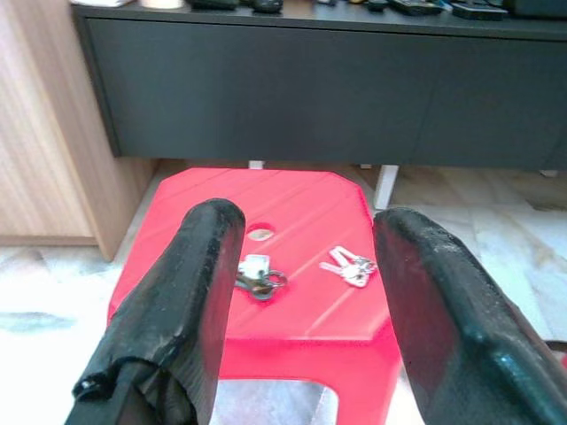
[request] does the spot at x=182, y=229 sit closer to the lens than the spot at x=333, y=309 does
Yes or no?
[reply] yes
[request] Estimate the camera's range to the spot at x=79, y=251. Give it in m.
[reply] 0.945
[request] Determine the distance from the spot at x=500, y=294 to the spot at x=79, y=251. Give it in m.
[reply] 1.061
